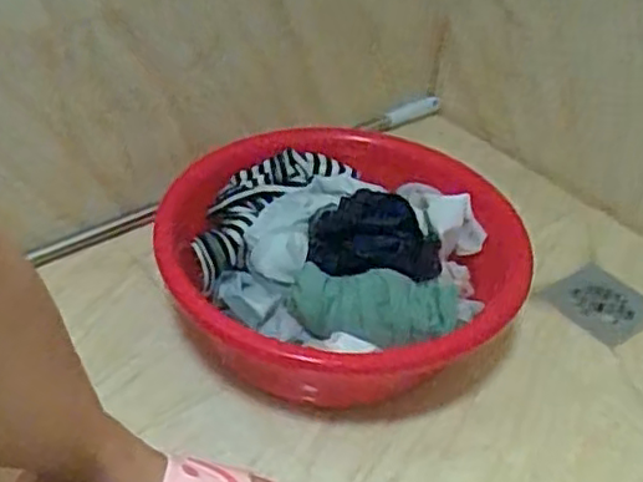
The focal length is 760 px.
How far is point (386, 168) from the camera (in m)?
0.76
